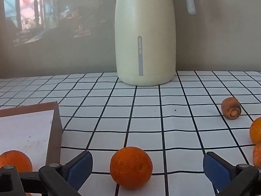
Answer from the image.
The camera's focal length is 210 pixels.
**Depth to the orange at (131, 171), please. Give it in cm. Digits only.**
17.1

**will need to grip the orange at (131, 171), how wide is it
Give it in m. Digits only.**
0.039

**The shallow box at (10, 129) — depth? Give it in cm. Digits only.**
24.3

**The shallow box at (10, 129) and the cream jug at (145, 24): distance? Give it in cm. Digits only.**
29.8

